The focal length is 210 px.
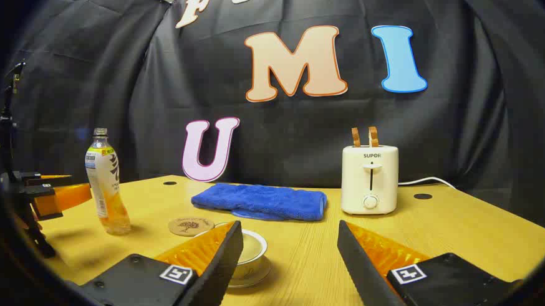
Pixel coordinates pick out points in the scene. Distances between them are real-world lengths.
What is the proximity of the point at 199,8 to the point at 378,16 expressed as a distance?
36.95 inches

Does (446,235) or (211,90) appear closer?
(446,235)

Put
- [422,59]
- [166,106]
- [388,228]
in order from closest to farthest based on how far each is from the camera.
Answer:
[388,228]
[422,59]
[166,106]

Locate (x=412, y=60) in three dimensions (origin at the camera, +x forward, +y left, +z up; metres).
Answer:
(0.486, -0.471, 0.352)

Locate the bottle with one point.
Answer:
(106, 183)

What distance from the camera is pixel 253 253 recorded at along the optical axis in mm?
203

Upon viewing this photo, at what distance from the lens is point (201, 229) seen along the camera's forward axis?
35.3cm

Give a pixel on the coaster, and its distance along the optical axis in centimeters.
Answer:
(191,226), 35.9 centimeters

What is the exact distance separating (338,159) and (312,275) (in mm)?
530

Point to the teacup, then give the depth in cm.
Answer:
(251, 252), 20.7 cm

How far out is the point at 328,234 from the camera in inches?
13.48

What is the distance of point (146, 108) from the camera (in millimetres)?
882

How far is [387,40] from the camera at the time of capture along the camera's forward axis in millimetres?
514

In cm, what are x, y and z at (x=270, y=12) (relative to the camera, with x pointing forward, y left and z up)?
(67.3, 3.1, 69.3)

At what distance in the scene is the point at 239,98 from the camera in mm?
765

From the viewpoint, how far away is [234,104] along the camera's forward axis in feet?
2.558

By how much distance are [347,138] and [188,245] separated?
2.139 ft

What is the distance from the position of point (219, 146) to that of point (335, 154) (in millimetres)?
467

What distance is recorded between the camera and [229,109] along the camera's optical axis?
2.595 feet

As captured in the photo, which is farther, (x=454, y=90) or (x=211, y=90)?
(x=211, y=90)
